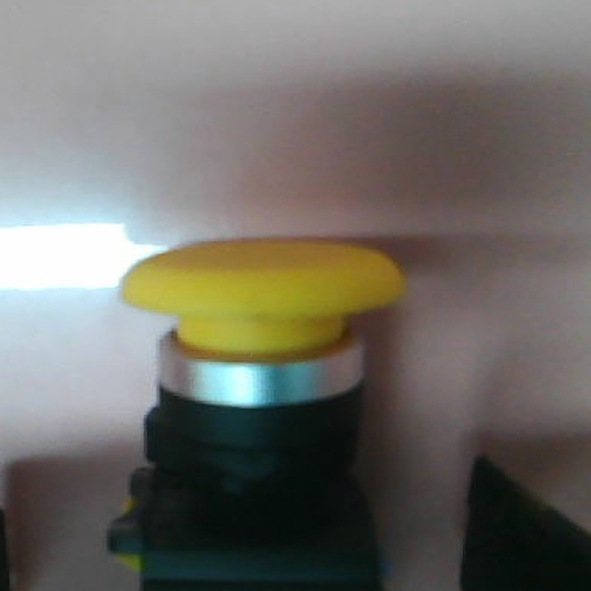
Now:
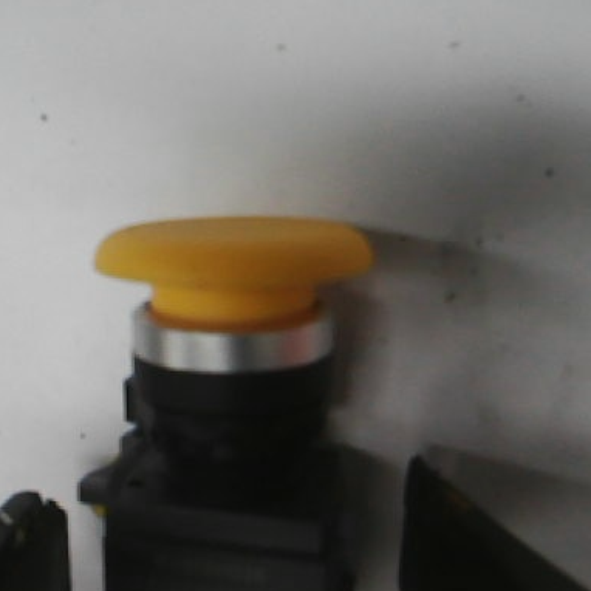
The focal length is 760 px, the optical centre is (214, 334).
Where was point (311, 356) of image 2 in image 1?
moved
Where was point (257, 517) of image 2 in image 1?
moved
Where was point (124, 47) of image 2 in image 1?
out of view
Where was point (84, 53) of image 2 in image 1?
out of view
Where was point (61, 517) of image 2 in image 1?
on the gripper
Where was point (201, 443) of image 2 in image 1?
moved
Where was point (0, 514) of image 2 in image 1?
on the gripper
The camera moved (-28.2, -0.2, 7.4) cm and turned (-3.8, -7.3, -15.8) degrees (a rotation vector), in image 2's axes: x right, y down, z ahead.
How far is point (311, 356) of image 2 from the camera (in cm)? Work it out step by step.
In image 1: it moved, so can't triangulate
Depth: about 9.8 cm
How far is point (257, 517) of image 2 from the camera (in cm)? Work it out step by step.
In image 1: it moved, so can't triangulate
Depth: about 10.1 cm
